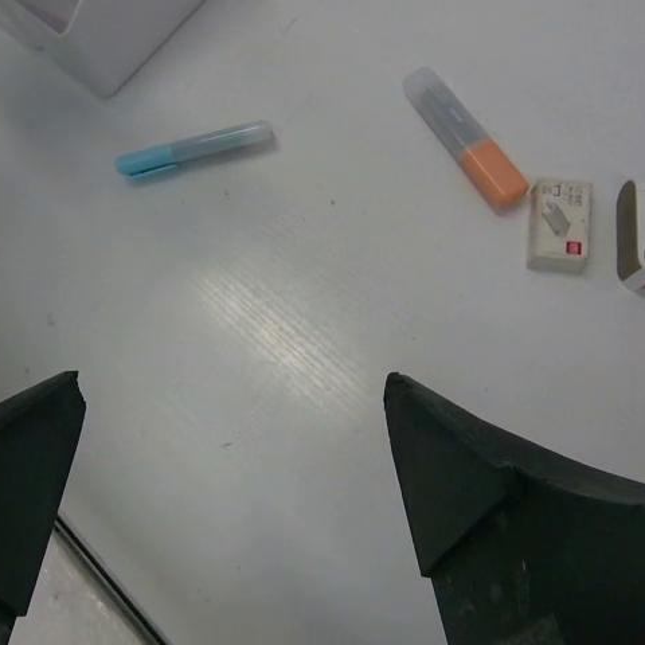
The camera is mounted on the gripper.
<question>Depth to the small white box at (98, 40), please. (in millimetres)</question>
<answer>386</answer>
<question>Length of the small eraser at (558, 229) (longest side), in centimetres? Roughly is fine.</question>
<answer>6</answer>
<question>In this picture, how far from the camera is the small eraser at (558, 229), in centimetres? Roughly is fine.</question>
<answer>31</answer>
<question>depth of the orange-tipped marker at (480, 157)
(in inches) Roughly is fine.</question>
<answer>13</answer>
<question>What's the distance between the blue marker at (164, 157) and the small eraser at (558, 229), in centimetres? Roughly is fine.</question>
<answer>27</answer>
